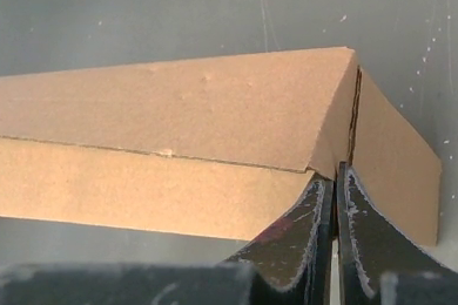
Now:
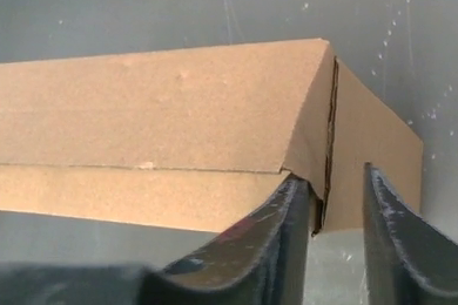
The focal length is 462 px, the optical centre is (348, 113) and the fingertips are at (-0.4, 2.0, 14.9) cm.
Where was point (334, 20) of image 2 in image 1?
[372, 33]
